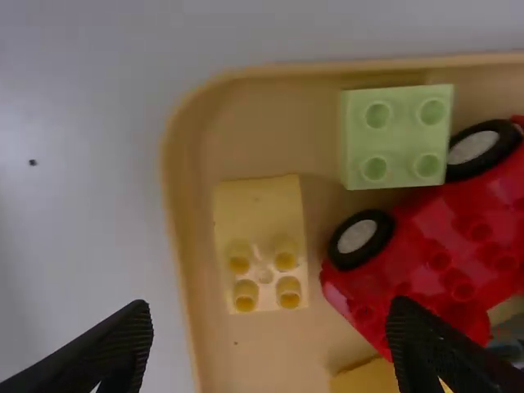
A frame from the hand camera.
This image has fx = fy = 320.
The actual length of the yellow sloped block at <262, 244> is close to five centimetres.
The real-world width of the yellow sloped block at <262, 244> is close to three centimetres.
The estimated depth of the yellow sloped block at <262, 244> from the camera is eleven centimetres.
